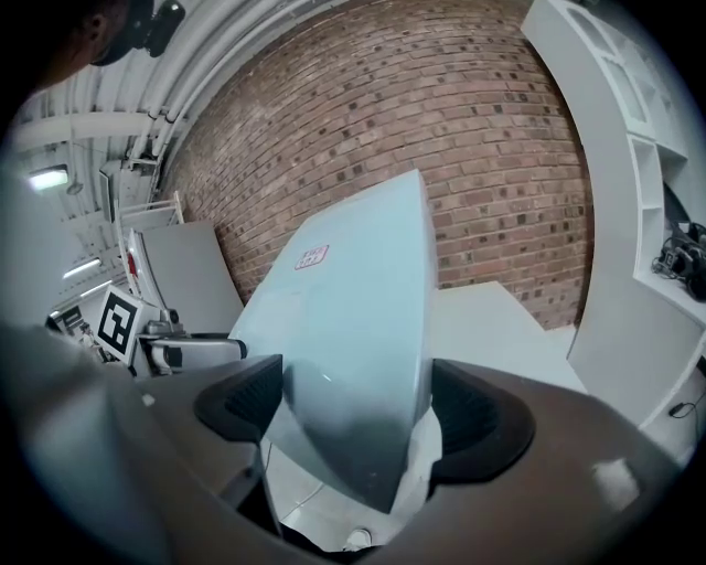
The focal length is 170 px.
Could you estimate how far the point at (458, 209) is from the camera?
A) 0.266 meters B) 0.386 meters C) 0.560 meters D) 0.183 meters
C) 0.560 meters
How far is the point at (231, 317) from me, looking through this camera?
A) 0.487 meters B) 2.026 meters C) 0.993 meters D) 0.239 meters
C) 0.993 meters
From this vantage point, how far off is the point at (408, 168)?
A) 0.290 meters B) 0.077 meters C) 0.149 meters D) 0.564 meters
D) 0.564 meters
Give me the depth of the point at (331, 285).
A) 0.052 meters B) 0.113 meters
B) 0.113 meters
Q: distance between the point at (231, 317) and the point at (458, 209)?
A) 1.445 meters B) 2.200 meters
A) 1.445 meters
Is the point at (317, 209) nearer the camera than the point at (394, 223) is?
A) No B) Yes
A) No
